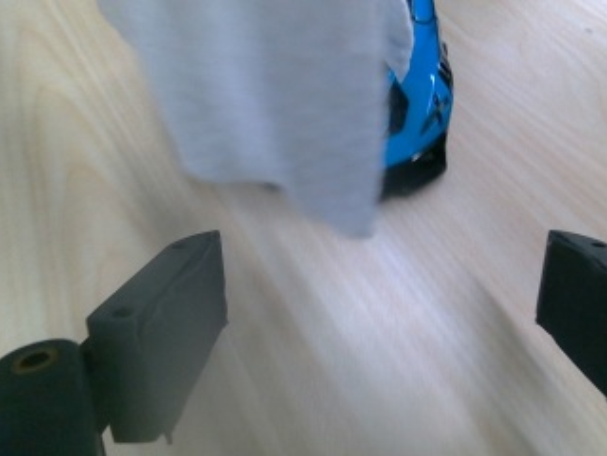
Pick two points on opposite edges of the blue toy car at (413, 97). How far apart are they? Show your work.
Actual size ≈ 1.9 cm
Opposite edges: (390, 96), (452, 100)
Apparent size = √((452 − 390)² + (100 − 96)²) = 62 px
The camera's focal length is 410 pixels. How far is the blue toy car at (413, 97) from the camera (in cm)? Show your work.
Depth = focal length × actual size ÷ apparent size = 410 × 1.9 ÷ 62 = 12.6 cm
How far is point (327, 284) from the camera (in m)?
0.12
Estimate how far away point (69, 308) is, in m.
0.11
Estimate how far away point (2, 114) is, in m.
0.15
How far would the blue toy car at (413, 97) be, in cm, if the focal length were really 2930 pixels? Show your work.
Depth = focal length × actual size ÷ apparent size = 2930 × 1.9 ÷ 62 = 89.8 cm
